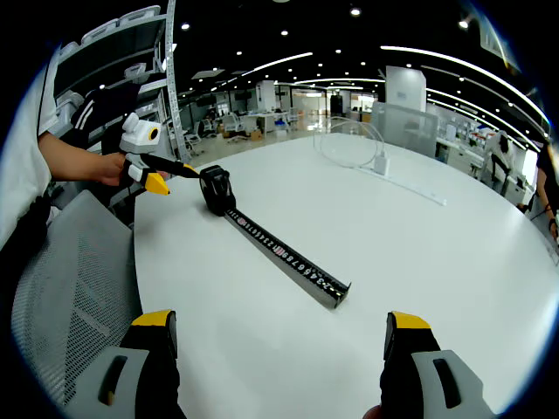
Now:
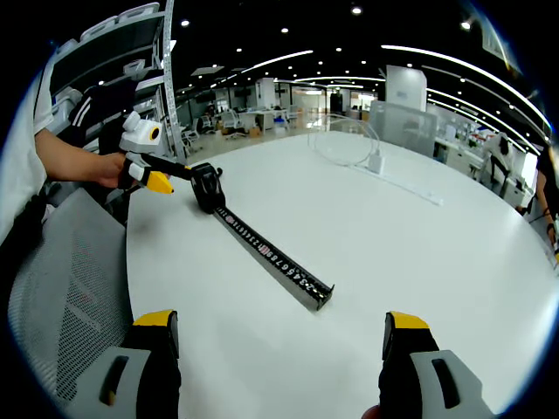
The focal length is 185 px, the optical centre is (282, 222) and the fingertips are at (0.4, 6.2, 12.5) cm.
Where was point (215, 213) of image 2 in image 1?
[226, 215]
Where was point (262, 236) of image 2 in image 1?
[276, 238]
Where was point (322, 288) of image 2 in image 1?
[339, 287]
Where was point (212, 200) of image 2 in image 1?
[223, 202]
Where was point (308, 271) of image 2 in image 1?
[325, 271]
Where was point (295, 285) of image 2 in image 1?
[312, 284]
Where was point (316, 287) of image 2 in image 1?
[333, 286]
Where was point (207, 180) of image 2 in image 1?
[218, 182]
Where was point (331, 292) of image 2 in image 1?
[347, 291]
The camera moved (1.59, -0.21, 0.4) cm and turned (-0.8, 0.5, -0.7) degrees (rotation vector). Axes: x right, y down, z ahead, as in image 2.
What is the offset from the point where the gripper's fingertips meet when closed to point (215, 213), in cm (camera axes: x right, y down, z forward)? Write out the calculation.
Same point in image 1: (226, 215)
Lens distortion: small
With the camera's turn undone = (226, 215) rotated by (0.8, -0.5, 0.7) degrees = (224, 212)
Parallax in x = 224 - 215 = 9 px, too small to triangulate
Depth ≈ 32.5 cm
Right of the camera ≈ -12.4 cm
Down from the camera ≈ -1.6 cm
Offset = (right, down, depth) - fingertips = (-12.4, -1.6, 32.5) - (0.4, 6.2, 12.5) = (-12.8, -7.8, 20.0) cm
Is that point where the fingertips would close? no
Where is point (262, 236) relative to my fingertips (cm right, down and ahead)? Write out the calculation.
Same point in image 1: (276, 238)
Lens distortion: small
With the camera's turn undone = (276, 238) rotated by (0.8, -0.5, 0.7) degrees = (274, 235)
Parallax in x = 274 - 262 = 12 px
Pixels from centre = 274 - 282 = -8 px
Depth = (focal length * move right - pixels from centre * move ahead) / parallax = (185 * 1.59 - (-8) * 0.4) / 12 = (294.15 - (-3.2)) / 12 = 297.35 / 12 = 24.8 cm
Right of the camera = (x - centre x) * depth / focal length = (262 - 282) * 24.8 / 185 = -2.7 cm
Down from the camera = (y - centre y) * depth / focal length = (236 - 222) * 24.8 / 185 = 1.9 cm
Offset = (right, down, depth) - fingertips = (-2.7, 1.9, 24.8) - (0.4, 6.2, 12.5) = (-3.1, -4.3, 12.3) cm
Is that point where the fingertips would close? no
